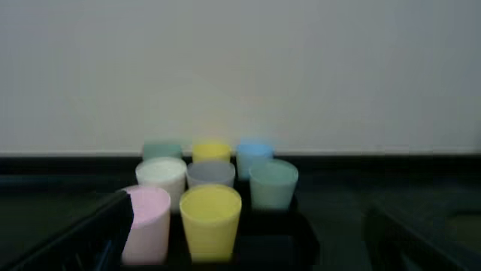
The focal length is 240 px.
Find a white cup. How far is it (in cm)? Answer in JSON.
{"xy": [159, 172], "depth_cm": 39.5}
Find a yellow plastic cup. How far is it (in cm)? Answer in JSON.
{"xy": [211, 202], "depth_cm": 32.3}
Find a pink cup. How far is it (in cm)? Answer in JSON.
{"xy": [146, 248], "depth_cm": 27.5}
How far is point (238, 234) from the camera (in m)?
0.359
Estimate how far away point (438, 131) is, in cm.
56.0
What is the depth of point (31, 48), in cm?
42.8
